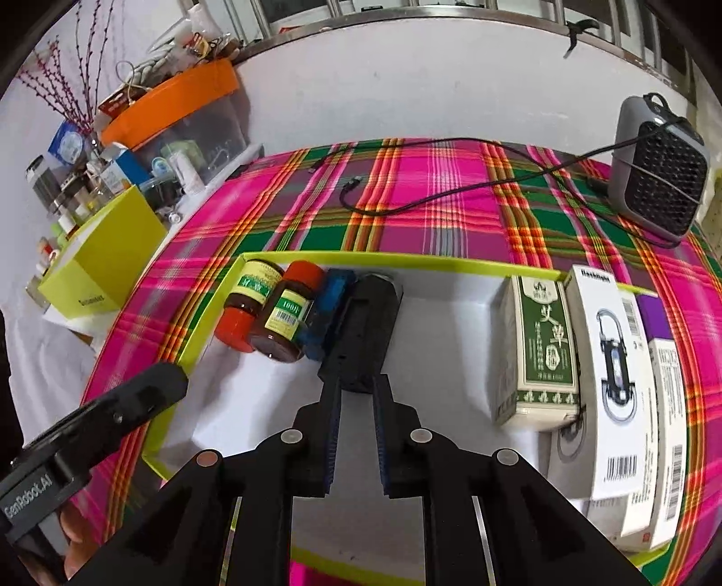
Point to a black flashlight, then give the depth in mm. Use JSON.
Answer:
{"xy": [372, 311], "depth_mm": 143}

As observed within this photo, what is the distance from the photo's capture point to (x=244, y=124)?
0.48 metres

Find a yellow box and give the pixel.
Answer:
(108,257)

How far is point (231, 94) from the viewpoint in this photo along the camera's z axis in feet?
1.29

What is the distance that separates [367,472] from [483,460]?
0.222 feet

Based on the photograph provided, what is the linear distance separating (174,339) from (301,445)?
18.6 centimetres

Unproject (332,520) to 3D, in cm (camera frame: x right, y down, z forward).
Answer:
(-1.3, 10.0, 10.4)

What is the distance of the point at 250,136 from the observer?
0.51m

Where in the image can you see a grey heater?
(659, 171)

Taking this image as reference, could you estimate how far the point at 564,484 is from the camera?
0.231ft

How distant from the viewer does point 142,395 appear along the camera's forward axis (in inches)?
3.38

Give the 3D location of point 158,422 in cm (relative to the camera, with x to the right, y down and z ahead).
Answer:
(-11.5, 6.4, 11.9)

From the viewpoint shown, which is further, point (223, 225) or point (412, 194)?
point (223, 225)

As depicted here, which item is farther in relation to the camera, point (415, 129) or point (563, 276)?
point (415, 129)

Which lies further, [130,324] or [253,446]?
[130,324]

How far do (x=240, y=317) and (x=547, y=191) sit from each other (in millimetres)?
290

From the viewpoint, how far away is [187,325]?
202 mm

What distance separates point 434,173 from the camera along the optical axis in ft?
0.85

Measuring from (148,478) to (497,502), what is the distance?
0.21 m

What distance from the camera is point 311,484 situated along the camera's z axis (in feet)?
0.21
